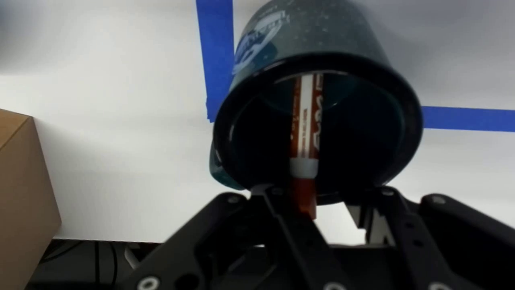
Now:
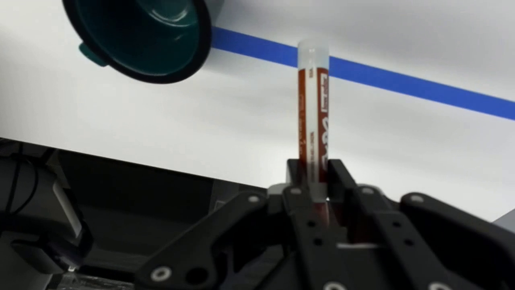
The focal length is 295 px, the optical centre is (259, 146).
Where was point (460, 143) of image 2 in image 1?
out of view
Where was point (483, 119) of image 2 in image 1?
out of view
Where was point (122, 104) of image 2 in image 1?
hidden
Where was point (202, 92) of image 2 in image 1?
hidden
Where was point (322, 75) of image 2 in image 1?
moved
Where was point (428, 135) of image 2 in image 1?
out of view
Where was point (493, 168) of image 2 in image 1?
out of view
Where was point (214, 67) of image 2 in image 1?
hidden
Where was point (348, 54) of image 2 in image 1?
out of view
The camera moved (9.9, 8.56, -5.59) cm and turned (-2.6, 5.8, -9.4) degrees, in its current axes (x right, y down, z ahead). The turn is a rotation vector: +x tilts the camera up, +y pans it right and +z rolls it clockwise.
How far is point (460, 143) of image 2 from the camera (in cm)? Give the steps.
Match in image 1: out of view, so can't triangulate
Depth by eye ~ 39.1 cm
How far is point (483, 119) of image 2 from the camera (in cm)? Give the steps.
Match in image 1: out of view, so can't triangulate
Depth by eye ~ 35.8 cm
